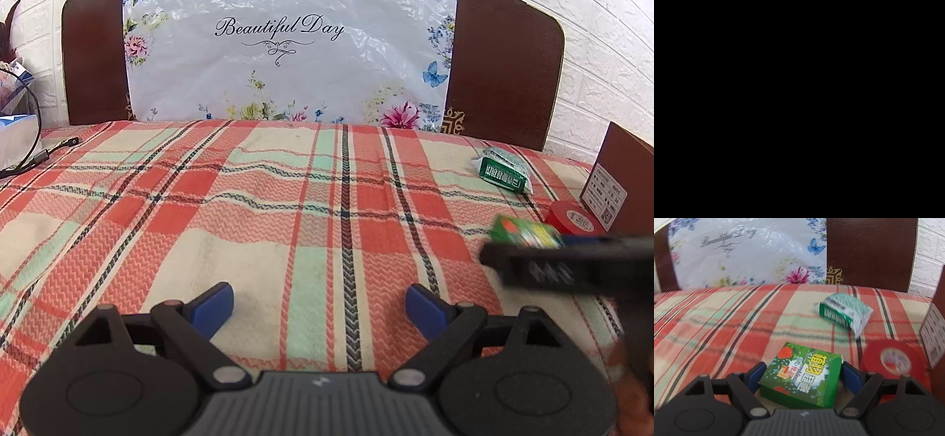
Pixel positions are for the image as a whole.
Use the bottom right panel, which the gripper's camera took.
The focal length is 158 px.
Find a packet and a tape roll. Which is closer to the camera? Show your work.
Packet: pixel (845, 312), depth: about 18.9 cm
Tape roll: pixel (895, 361), depth: about 13.5 cm
Compare the depths: 13.5 < 18.9
Closer: tape roll
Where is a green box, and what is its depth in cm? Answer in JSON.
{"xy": [803, 373], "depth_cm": 10.9}
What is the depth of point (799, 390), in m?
0.099
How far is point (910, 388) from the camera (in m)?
0.070
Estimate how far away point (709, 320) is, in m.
0.225
